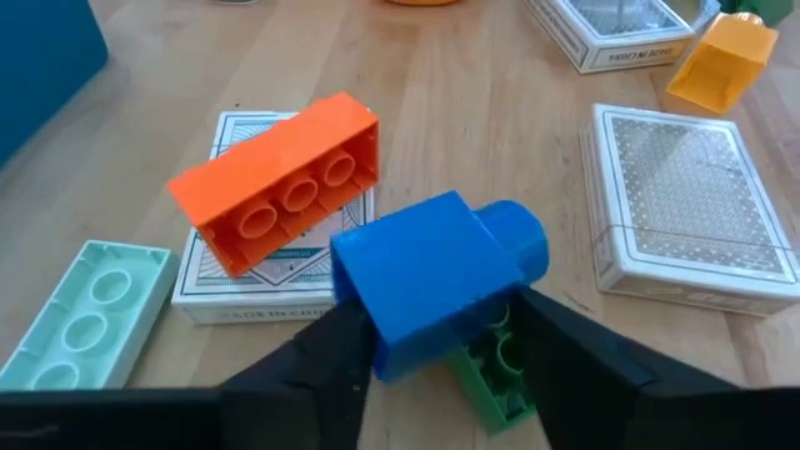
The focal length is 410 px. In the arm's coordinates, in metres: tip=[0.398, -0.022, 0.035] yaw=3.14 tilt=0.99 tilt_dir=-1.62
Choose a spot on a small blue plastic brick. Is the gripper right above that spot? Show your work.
Small blue plastic brick: pixel (429, 264)
Spot straight below the gripper: (440, 299)
Gap right in the image: about -0.005 m
Gap up in the image: about 0.000 m
Image right, in the arm's axes = (cos(yaw), sin(yaw)) = (cos(3.14), sin(3.14)) = (-1.000, 0.002)
Image up, in the arm's axes = (-sin(yaw), cos(yaw)) = (-0.002, -1.000)
Move = gap right * image right + gap up * image up = -0.005 * (-1.000, 0.002) + 0.000 * (-0.002, -1.000) = (0.005, 0.000) m
Target = tip + move = (0.398, -0.022) + (0.005, 0.000) = (0.403, -0.022) m
Distance to move = sqrt(0.005^2 + 0.000^2) = 0.005 m
Lined up (within 0.02 m)? 0.005 < 0.02, so yes
